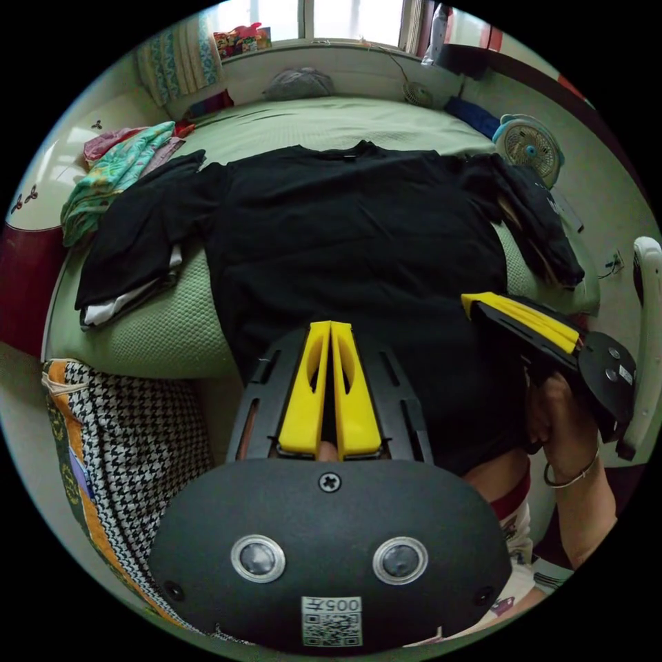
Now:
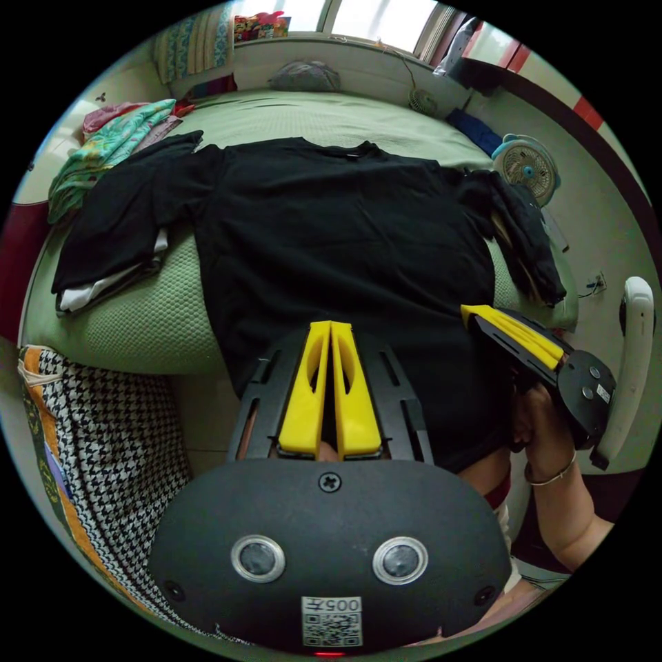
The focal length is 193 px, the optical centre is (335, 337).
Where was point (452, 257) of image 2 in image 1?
[458, 245]
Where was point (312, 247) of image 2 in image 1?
[315, 249]
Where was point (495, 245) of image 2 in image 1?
[504, 229]
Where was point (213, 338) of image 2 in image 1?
[226, 342]
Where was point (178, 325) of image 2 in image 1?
[196, 332]
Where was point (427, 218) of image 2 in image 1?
[429, 208]
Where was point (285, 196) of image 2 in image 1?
[287, 204]
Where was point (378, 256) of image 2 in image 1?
[380, 251]
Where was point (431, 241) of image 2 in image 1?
[434, 231]
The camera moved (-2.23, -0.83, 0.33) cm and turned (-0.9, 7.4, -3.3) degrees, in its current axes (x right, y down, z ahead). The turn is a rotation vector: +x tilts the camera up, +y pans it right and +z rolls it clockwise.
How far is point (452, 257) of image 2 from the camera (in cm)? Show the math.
Same point in image 1: (458, 245)
Lens distortion: too large to triangulate
Depth by eye ≈ 26.4 cm
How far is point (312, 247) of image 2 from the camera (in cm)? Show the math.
Same point in image 1: (315, 249)
Lens distortion: small
Corrected for the turn = (315, 249) rotated by (0.9, -7.4, 3.3) degrees = (294, 242)
Disparity in x = 294 - 312 = -18 px
Pixels from centre = 294 - 335 = -41 px
Depth = (focal length * move right - pixels from centre * move ahead) / disparity = (193 * (-2.23) - (-41) * 0.33) / (-18) = (-430.39 - (-13.53)) / (-18) = -416.86 / (-18) = 23.2 cm
